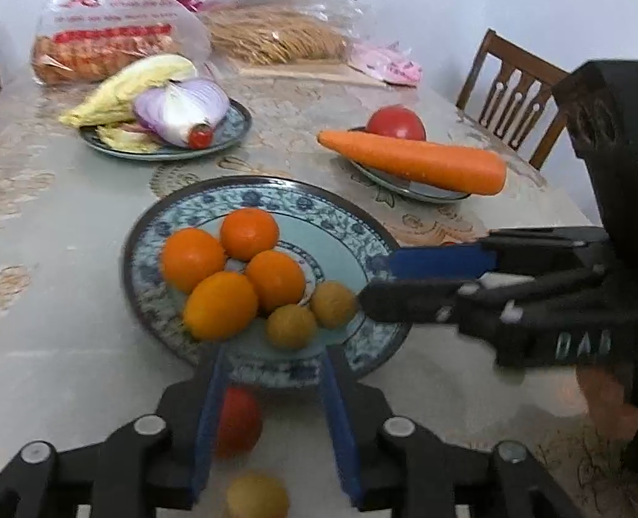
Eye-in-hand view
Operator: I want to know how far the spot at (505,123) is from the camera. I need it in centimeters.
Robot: 106.1 cm.
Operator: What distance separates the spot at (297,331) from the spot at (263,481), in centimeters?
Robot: 7.4 cm.
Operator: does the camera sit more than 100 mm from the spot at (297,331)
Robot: Yes.
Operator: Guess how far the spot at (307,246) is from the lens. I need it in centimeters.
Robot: 25.7 cm.
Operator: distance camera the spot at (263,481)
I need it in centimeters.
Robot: 12.9 cm.
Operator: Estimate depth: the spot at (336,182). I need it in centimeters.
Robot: 34.2 cm.
